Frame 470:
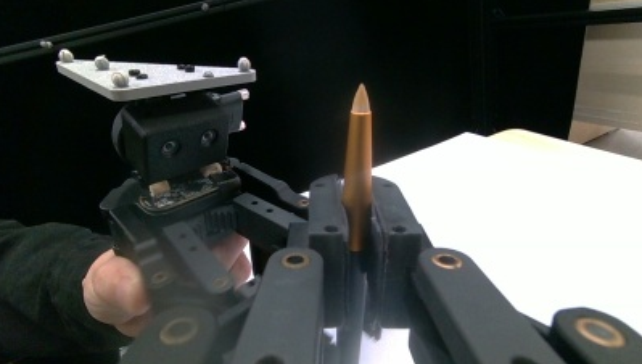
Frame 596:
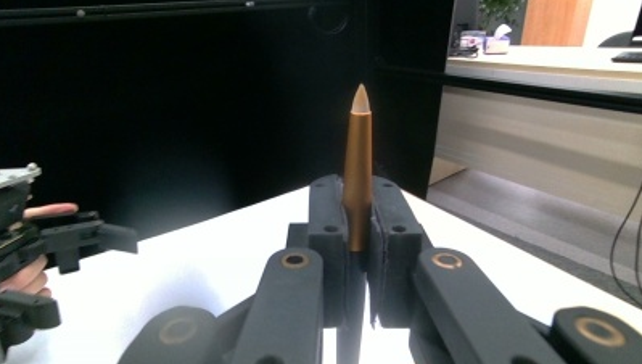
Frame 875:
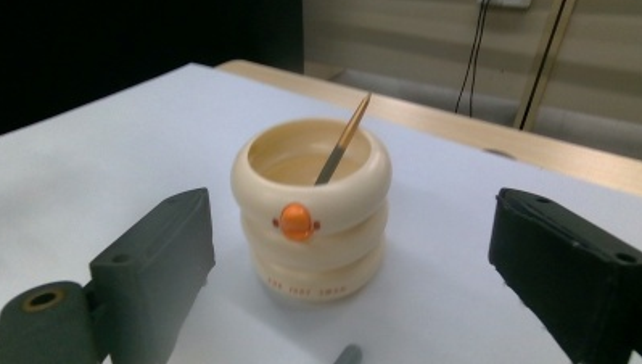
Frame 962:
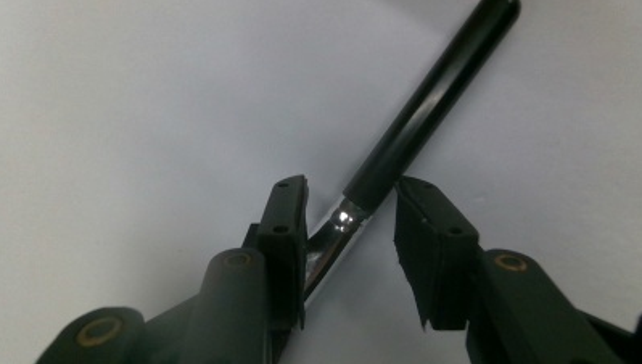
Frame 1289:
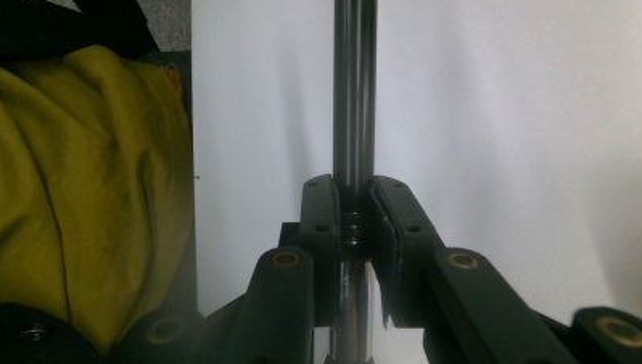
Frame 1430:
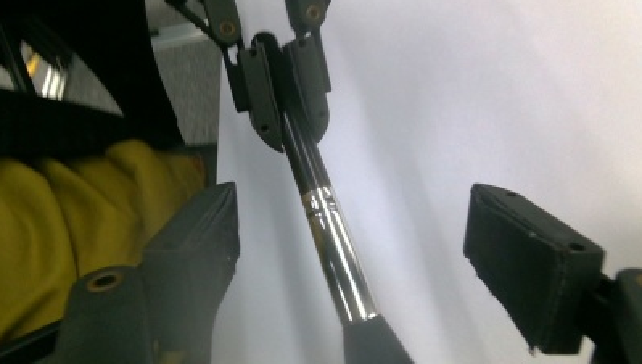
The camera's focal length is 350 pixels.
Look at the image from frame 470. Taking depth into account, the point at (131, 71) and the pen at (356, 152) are 121 mm apart.
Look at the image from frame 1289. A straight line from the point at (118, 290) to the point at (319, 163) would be 172 mm long.
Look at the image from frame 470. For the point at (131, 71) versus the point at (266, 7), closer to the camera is the point at (131, 71).
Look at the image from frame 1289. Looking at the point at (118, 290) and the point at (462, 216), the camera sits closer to the point at (462, 216).
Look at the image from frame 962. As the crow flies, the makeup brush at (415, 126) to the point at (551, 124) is 43 mm.
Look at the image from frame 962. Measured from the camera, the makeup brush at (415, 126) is 103 mm away.
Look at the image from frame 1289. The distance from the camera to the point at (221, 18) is 218 mm.
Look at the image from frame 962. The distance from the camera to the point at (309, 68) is 117 mm.
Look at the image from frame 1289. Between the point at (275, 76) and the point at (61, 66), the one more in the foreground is the point at (275, 76).
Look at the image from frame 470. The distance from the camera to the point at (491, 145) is 552 mm.
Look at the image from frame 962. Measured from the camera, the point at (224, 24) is 121 mm away.
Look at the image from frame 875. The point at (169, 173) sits 379 mm from the camera.
